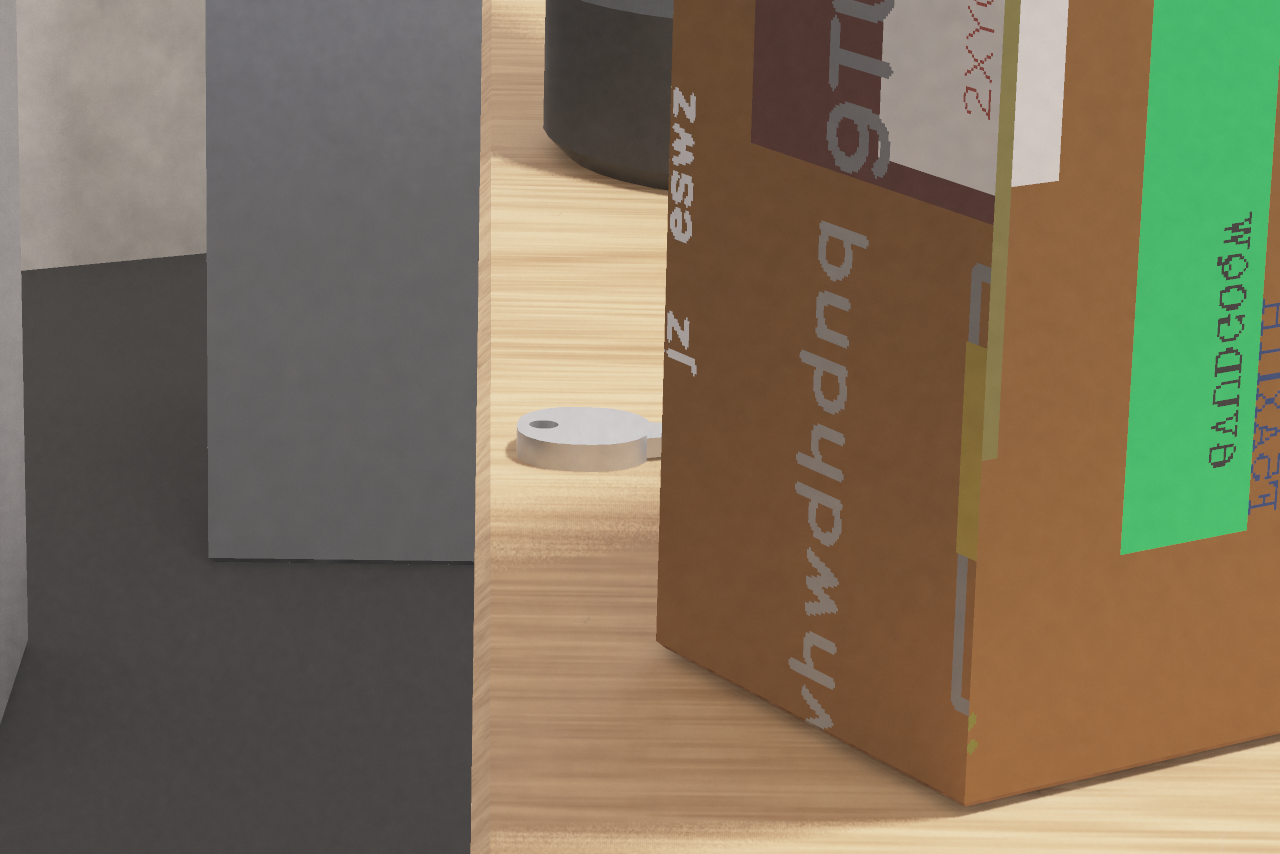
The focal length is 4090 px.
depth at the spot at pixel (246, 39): 260cm
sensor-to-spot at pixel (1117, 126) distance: 42cm
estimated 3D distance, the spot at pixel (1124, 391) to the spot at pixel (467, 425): 226cm
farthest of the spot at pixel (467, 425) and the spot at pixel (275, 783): The spot at pixel (467, 425)
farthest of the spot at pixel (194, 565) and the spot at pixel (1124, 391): The spot at pixel (194, 565)
